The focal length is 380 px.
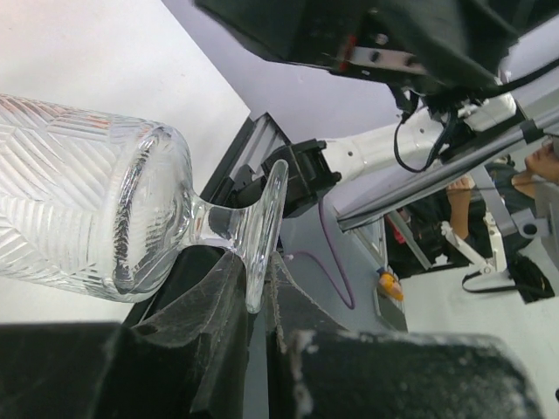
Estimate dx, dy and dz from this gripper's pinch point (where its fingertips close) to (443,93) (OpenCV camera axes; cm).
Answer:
(14.3, -11.3, 16.4)

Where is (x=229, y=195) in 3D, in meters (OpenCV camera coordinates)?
(-0.074, -0.020, 0.555)

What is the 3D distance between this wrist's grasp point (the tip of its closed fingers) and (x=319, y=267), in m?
0.564

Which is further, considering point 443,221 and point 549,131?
point 443,221

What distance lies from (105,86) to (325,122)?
17.72 inches

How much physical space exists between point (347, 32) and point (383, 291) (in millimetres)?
763

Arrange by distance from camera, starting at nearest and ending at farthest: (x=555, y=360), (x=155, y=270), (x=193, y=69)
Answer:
(x=155, y=270) → (x=193, y=69) → (x=555, y=360)

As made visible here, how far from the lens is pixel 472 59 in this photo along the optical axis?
16.0cm

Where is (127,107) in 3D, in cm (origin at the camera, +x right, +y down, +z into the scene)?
(-18.8, -12.6, 46.4)

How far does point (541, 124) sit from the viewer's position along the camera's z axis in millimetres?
692

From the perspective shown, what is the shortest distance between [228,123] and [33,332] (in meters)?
0.645

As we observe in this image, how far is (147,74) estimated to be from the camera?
20.80 inches

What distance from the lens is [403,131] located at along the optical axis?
0.510 m

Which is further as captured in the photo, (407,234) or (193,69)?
(407,234)

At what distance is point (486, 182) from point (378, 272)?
0.320m

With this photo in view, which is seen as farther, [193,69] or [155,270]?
[193,69]

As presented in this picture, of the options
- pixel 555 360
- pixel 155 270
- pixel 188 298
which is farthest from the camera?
pixel 555 360

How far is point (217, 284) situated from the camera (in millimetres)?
106

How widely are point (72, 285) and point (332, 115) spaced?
2.306 feet

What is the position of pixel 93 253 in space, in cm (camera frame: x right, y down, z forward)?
(-5.6, 1.3, 11.2)

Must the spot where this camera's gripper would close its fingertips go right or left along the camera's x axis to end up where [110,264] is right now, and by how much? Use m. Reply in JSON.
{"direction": "left", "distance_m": 0.042}

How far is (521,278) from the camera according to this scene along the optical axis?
253.4 cm

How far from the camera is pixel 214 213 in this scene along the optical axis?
0.135m

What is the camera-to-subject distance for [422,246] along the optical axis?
4.996 ft

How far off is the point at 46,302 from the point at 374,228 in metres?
0.946

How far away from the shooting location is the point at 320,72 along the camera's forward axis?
72.1 centimetres

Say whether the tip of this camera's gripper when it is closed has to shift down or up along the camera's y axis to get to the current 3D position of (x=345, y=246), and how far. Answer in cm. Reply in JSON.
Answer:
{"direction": "down", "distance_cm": 6.5}
